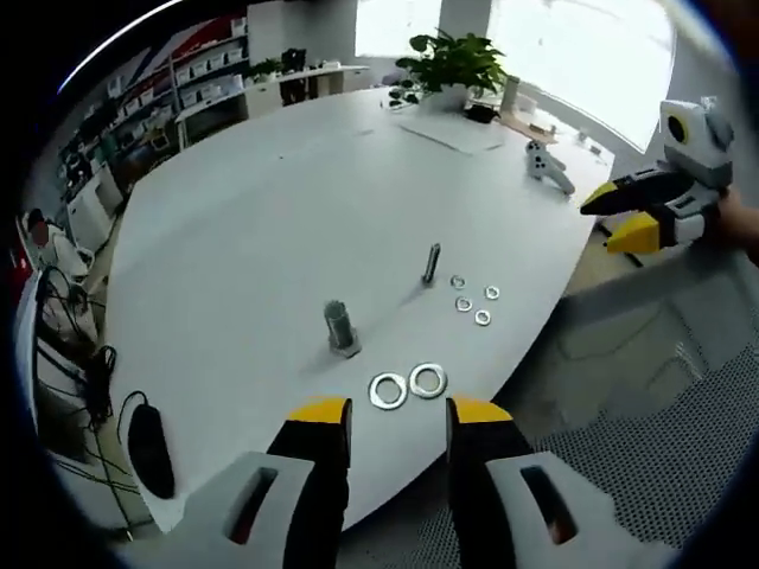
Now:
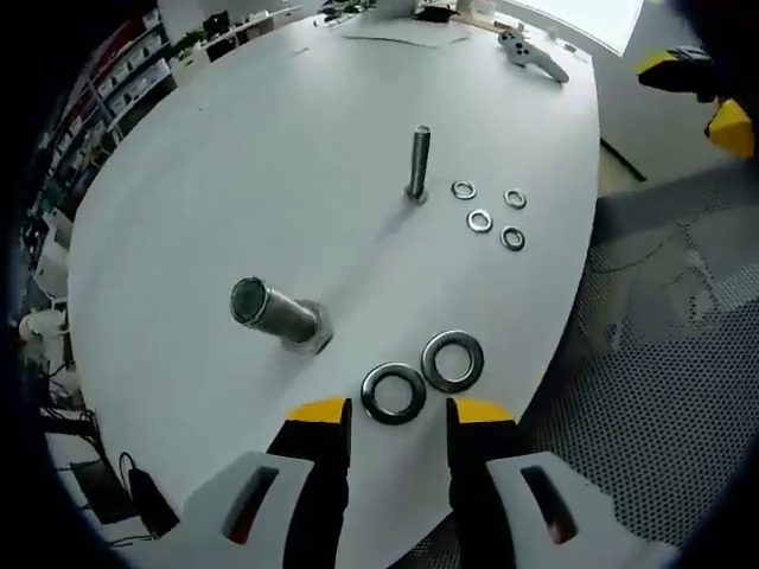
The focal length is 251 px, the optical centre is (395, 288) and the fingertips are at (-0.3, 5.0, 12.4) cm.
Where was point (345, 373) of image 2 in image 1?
[362, 374]
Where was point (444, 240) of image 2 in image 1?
[438, 313]
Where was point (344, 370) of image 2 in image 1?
[362, 372]
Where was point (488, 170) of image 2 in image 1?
[480, 269]
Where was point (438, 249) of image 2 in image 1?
[433, 317]
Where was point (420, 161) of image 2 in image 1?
[433, 262]
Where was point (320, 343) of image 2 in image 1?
[352, 352]
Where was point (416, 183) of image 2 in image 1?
[429, 274]
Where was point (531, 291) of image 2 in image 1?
[487, 352]
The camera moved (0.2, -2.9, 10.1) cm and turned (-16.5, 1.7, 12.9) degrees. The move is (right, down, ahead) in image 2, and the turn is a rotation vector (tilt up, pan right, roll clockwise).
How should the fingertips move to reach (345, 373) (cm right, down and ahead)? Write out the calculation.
Same point in image 1: (362, 374)
Lens distortion: small
Without the rotation = (362, 374) rotated by (16.5, -1.7, -12.9) degrees = (368, 305)
Disparity in y = 305 - 373 = -68 px
Pixels from centre = 305 - 288 = 17 px
Depth = (focal length · move down - pixels from centre · move ahead) / disparity = (251 · (-2.9) - 17 · 10.1) / (-68) = (-727.9 - 171.7) / (-68) = -899.6 / (-68) = 13.2 cm
Right of the camera ≈ -2.8 cm
Down from the camera ≈ 4.8 cm
From the fingertips = (right, down, depth) - fingertips = (-2.8, 4.8, 13.2) - (-0.3, 5.0, 12.4) = (-2.5, -0.2, 0.8) cm
Between the fingers? maybe
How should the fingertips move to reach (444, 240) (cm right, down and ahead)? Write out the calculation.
Same point in image 1: (438, 313)
Lens distortion: small
Without the rotation = (438, 313) rotated by (16.5, -1.7, -12.9) degrees = (427, 231)
Disparity in x = 427 - 444 = -17 px
Pixels from centre = 427 - 395 = 32 px
Depth = (focal length · move right - pixels from centre · move ahead) / disparity = (251 · 0.2 - 32 · 10.1) / (-17) = (50.2 - 323.2) / (-17) = -273 / (-17) = 16.1 cm
Right of the camera = (x - centre x) · depth / focal length = (444 - 395) · 16.1 / 251 = 3.1 cm
Down from the camera = (y - centre y) · depth / focal length = (240 - 288) · 16.1 / 251 = -3.1 cm
From the fingertips = (right, down, depth) - fingertips = (3.1, -3.1, 16.1) - (-0.3, 5.0, 12.4) = (3.4, -8.1, 3.7) cm
Between the fingers? no
